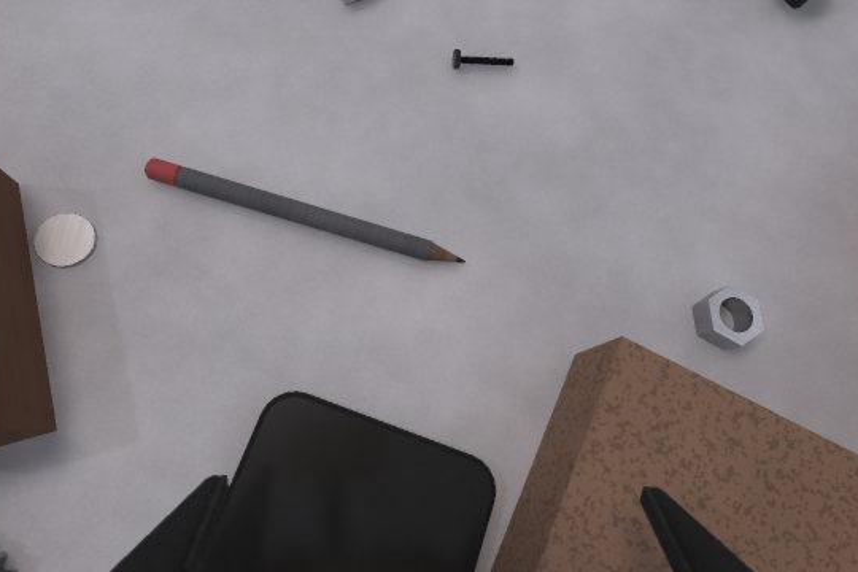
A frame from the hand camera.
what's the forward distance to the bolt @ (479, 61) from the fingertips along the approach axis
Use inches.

5.6 inches

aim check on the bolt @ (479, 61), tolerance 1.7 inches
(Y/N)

N

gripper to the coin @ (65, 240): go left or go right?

left

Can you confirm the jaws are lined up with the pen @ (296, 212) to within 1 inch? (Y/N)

N

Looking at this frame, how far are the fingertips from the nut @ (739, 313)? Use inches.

5.6 inches

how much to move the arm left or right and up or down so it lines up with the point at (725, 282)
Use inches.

right: 4.5 inches; up: 0.2 inches

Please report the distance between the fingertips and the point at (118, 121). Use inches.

6.6 inches

